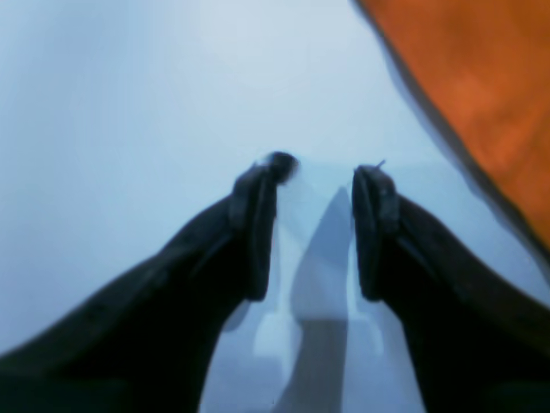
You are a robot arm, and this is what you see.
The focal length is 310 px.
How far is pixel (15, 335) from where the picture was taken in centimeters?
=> 14.0 cm
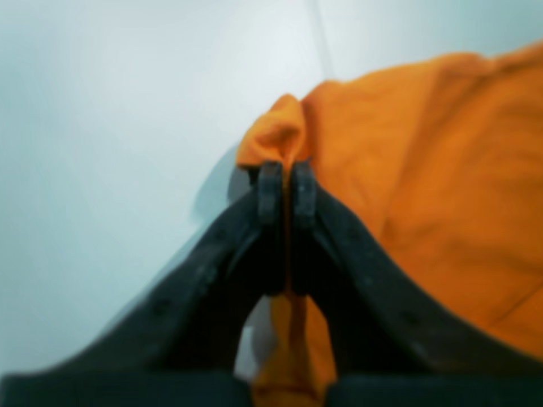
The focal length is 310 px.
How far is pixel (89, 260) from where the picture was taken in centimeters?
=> 11.5 cm
